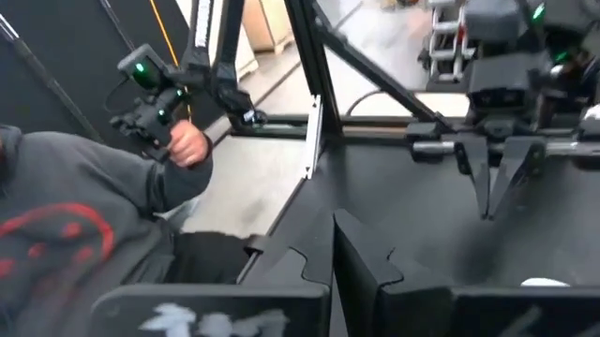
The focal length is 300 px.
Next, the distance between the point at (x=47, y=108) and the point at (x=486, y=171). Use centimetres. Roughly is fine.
226 cm
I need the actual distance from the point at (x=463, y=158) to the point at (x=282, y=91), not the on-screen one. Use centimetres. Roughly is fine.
273 cm
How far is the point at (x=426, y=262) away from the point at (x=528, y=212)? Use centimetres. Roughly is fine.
15 cm
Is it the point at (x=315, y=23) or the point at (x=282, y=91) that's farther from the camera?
the point at (x=282, y=91)
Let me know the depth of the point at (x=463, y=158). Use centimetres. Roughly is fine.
30 cm
